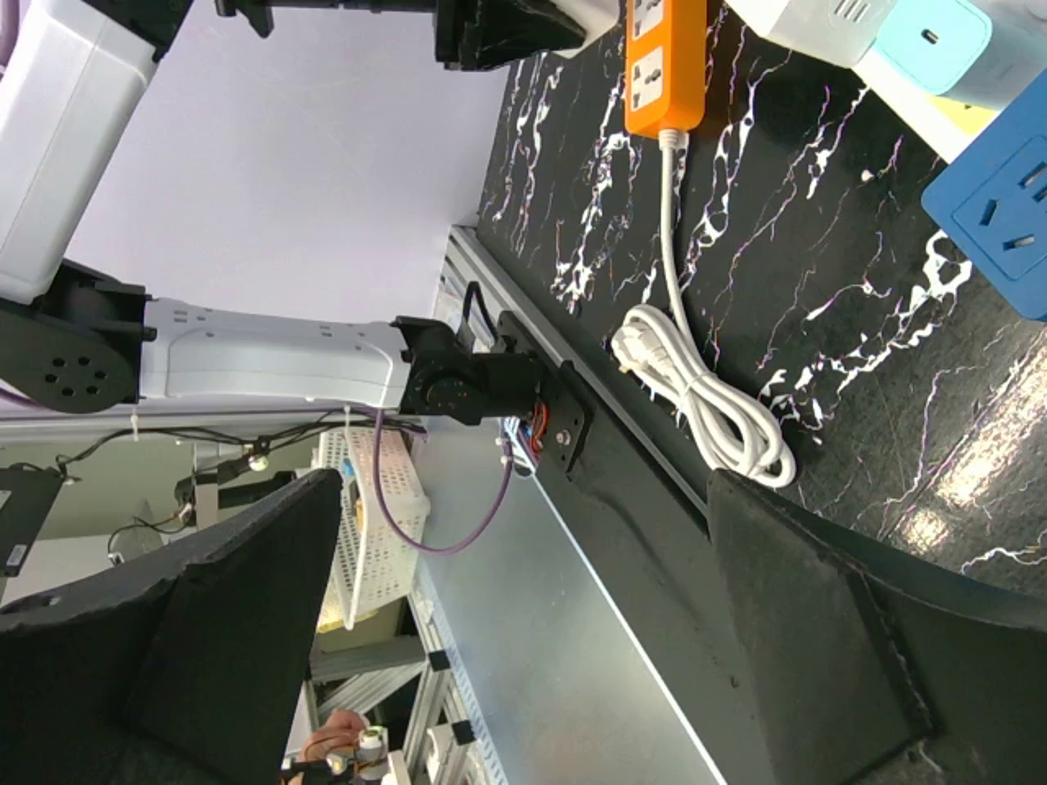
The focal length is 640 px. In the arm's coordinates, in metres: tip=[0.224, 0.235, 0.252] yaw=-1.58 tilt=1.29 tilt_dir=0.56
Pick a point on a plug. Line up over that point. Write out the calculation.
Plug: pixel (666, 28)
Going straight down, the gripper lands at: (1039, 462)
Offset right in the image ≈ -0.172 m
Offset up in the image ≈ 0.280 m
Image right, in the arm's axes = (cos(yaw), sin(yaw)) = (cos(-1.58), sin(-1.58)) = (-0.009, -1.000)
Image up, in the arm's axes = (-sin(yaw), cos(yaw)) = (1.000, -0.009)
Move = offset right × image right + offset up × image up = -0.172 × (-0.009, -1.000) + 0.280 × (1.000, -0.009) = (0.282, 0.169) m
New position = tip + move = (0.224, 0.235) + (0.282, 0.169) = (0.506, 0.404) m
Distance to move = √(0.282² + 0.169²) = 0.329 m
Lined up before moving (within 0.02 m)? 0.329 ≥ 0.02, so no
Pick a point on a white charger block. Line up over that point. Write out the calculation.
White charger block: pixel (972, 53)
Going straight down, the gripper lands at: (1039, 462)
Offset right in the image ≈ 0.022 m, after correcting for the viewing angle (in raw pixels, the point is left of the landing spot)
Offset up in the image ≈ 0.141 m
Image right, in the arm's axes = (cos(yaw), sin(yaw)) = (cos(-1.58), sin(-1.58)) = (-0.009, -1.000)
Image up, in the arm's axes = (-sin(yaw), cos(yaw)) = (1.000, -0.009)
Move = offset right × image right + offset up × image up = 0.022 × (-0.009, -1.000) + 0.141 × (1.000, -0.009) = (0.141, -0.023) m
New position = tip + move = (0.224, 0.235) + (0.141, -0.023) = (0.365, 0.212) m
Distance to move = √(0.141² + (-0.023)²) = 0.143 m
Lined up before moving (within 0.02 m)? 0.143 ≥ 0.02, so no
